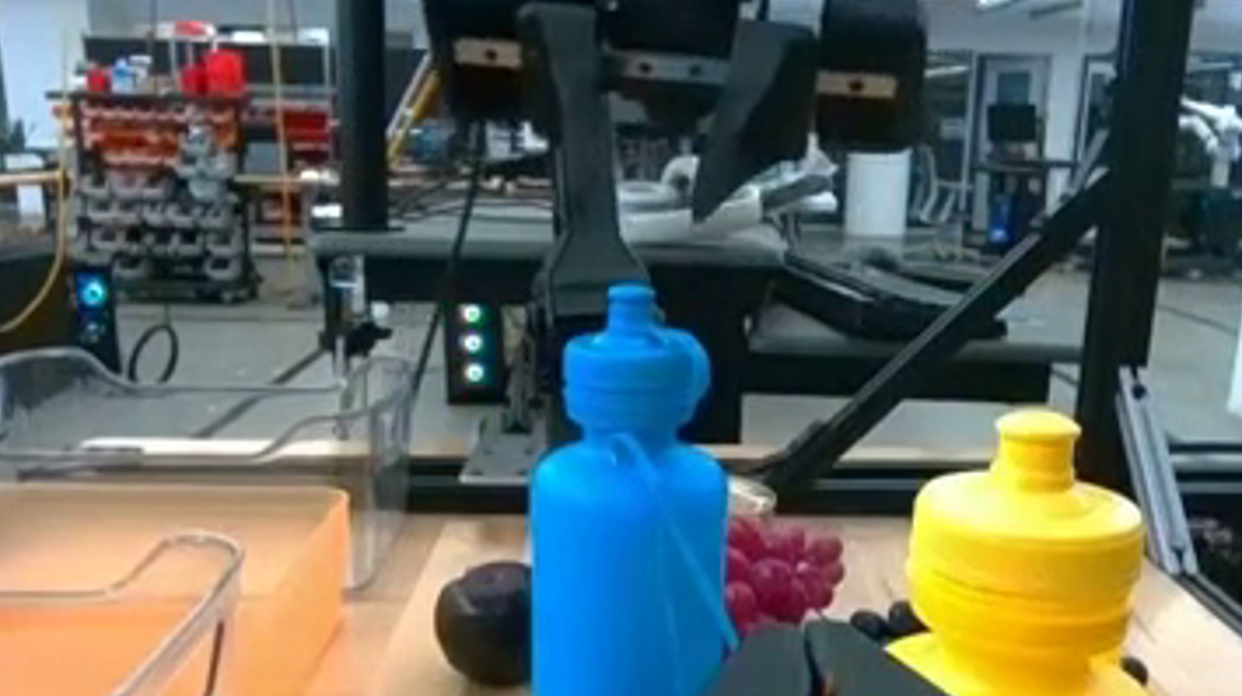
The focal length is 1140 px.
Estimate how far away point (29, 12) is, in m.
4.681
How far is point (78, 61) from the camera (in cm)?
475.0
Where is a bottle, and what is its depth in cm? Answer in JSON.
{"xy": [627, 557], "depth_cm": 38.5}
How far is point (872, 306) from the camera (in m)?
1.108
